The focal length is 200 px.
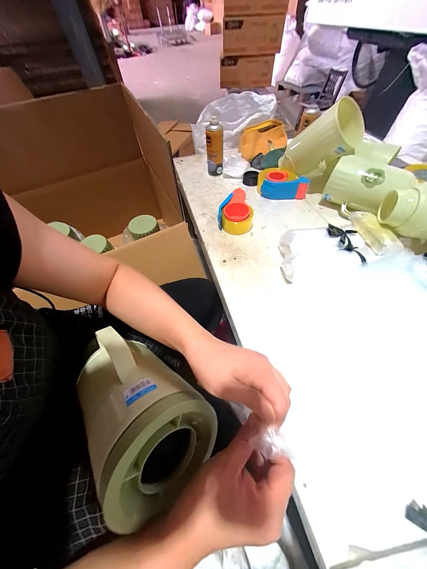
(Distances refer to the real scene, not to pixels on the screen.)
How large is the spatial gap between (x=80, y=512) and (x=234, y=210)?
0.69 m

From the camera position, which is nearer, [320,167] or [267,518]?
[267,518]

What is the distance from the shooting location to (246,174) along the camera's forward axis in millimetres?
771

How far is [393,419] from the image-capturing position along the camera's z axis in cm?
34.0

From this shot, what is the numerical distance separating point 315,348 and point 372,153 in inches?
25.78

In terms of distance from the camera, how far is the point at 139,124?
22.78 inches

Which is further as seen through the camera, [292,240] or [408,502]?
[292,240]

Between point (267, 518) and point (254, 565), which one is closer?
point (267, 518)

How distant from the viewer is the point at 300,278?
0.47m

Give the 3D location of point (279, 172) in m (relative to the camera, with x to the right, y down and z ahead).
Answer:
(0.245, -0.417, 0.729)

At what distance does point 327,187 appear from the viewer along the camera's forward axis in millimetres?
628

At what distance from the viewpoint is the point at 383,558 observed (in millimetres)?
249

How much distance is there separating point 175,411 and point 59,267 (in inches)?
9.21

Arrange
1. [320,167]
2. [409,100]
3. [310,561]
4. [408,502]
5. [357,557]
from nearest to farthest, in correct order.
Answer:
[357,557]
[408,502]
[310,561]
[320,167]
[409,100]

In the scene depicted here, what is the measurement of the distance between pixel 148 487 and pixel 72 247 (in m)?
0.31

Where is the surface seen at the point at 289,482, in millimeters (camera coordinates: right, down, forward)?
(72, 188, 187)

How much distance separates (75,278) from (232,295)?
1.072 ft

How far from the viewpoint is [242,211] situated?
1.954 ft

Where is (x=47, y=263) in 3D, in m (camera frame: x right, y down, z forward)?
(-0.210, -0.026, 0.247)

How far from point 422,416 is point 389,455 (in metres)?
0.08

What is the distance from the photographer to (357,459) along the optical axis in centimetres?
32.4

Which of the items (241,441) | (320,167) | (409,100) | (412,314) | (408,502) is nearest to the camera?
(241,441)

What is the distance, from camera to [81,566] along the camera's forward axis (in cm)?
20.0
